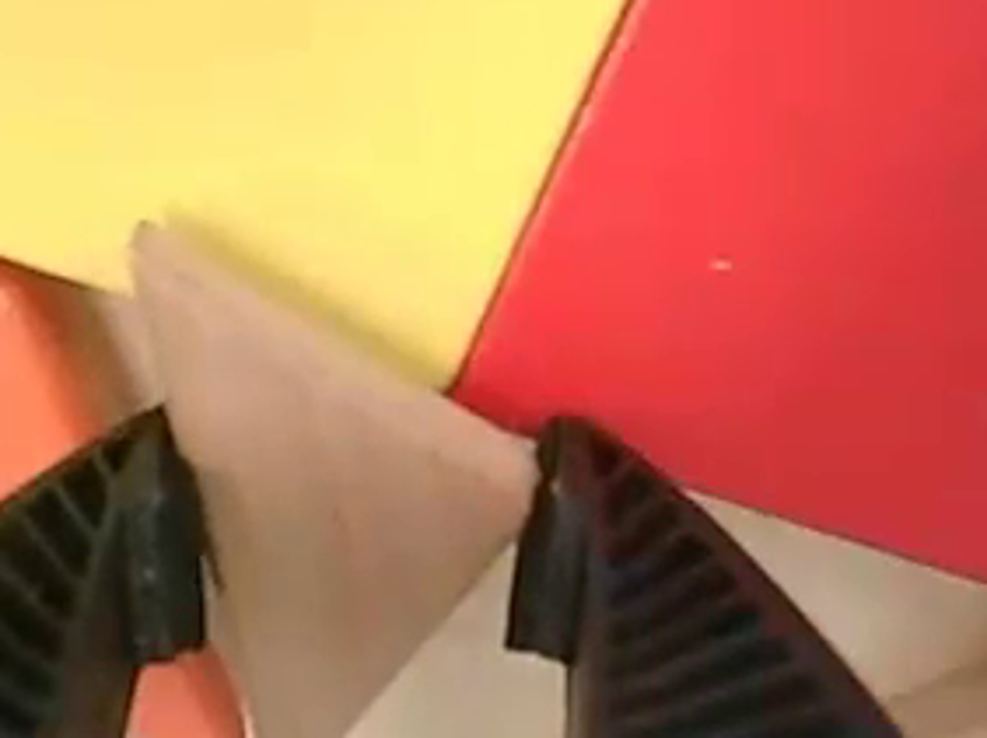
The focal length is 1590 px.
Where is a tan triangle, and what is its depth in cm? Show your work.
Pixel: (365, 498)
Edges: (209, 514), (515, 437)
Size in the image = sqrt((515 - 209)**2 + (514 - 437)**2) = 316 px
Real size ~ 2.3 cm
Depth = focal length * real size / size in the image = 1590 * 2.3 / 316 = 11.6 cm
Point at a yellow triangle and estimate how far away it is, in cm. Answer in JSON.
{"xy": [288, 8], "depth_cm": 11.2}
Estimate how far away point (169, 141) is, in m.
0.115
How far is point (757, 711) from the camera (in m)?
0.092
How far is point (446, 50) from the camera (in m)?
0.113
